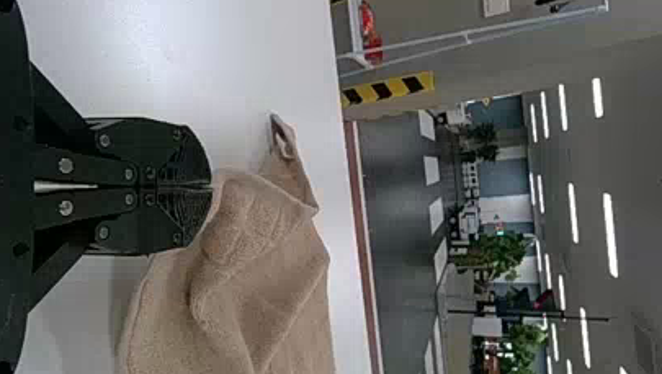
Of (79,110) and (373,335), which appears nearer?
(79,110)

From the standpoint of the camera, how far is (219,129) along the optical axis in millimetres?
349

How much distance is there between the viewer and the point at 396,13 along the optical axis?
2060 mm

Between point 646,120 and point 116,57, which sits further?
point 646,120

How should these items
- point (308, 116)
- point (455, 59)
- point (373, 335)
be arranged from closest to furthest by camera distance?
point (308, 116)
point (455, 59)
point (373, 335)

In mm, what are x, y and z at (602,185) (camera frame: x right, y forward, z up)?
(4212, 5446, 25)

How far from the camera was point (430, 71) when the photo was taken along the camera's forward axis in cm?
200.4

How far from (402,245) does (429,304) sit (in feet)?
5.604

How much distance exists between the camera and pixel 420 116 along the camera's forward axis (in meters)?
6.689

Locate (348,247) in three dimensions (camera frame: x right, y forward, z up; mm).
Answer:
(30, 599, -102)

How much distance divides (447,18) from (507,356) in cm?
1113.7

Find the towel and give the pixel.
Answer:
(262, 237)

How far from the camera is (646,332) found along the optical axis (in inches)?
171.26

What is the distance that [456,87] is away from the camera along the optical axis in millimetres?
2131

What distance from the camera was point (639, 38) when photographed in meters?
1.612

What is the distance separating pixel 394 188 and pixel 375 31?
2.513m

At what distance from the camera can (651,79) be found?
3.643m

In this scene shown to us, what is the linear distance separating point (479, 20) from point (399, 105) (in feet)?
2.405
